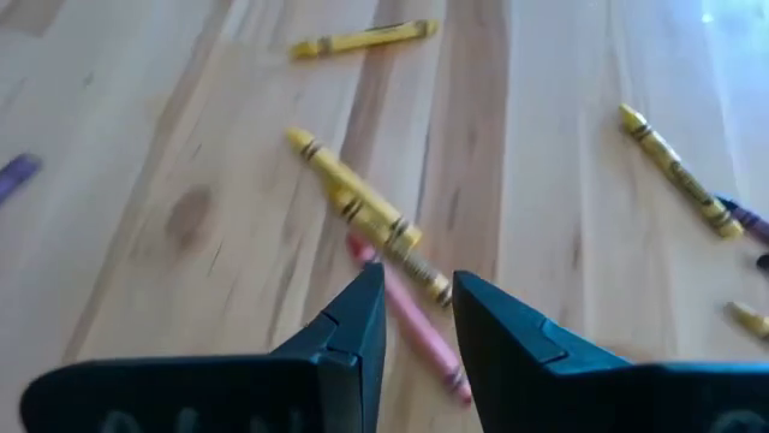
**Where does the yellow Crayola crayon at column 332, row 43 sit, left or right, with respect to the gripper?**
left

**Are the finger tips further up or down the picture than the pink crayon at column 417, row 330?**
up

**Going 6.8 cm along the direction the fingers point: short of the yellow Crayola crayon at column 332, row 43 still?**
yes

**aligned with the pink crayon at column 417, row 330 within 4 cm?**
no

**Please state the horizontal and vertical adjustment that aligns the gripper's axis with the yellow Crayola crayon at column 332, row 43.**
46 mm to the left; 71 mm up

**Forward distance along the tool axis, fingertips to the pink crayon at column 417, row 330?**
53 mm

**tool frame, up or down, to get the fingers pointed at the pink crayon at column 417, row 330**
down

